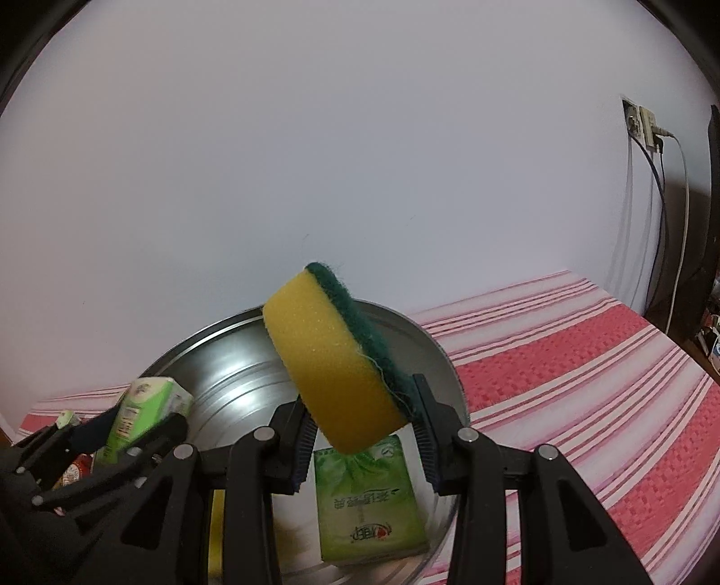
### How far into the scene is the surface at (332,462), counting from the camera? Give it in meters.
0.142

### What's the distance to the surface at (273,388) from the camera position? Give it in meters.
0.257

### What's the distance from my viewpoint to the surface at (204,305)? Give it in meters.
0.288

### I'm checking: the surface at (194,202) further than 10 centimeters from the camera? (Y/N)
Y

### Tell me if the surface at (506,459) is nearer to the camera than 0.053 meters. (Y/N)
N

